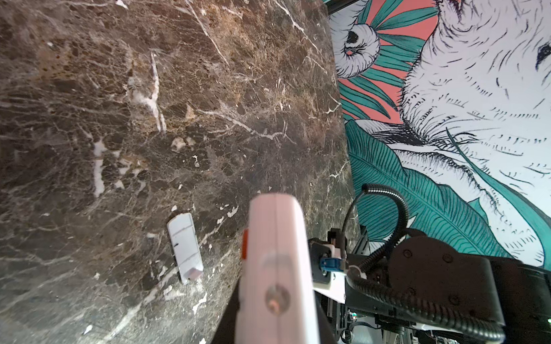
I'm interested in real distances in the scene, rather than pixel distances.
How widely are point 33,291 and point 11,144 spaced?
0.084 meters

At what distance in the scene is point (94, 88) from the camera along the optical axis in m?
0.166

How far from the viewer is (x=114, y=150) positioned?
17.5 centimetres

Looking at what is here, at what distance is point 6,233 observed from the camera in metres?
0.128

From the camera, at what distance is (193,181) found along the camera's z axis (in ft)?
0.771

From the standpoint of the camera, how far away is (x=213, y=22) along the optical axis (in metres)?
0.275

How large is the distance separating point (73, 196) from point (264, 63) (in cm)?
30.7

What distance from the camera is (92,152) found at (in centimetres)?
16.3

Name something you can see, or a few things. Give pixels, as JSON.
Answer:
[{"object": "remote", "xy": [275, 242]}]

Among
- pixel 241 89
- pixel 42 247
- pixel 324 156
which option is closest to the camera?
pixel 42 247

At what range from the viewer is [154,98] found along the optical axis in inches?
8.07

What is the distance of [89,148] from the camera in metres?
0.162

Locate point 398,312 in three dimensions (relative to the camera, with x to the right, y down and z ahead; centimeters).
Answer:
(4.0, 4.3, 7.6)

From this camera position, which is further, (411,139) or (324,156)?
(411,139)

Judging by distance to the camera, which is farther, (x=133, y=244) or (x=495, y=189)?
(x=495, y=189)

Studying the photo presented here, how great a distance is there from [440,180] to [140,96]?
2.581ft

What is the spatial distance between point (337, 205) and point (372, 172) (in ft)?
0.833

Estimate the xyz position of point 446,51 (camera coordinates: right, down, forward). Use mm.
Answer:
(481, -319, 622)
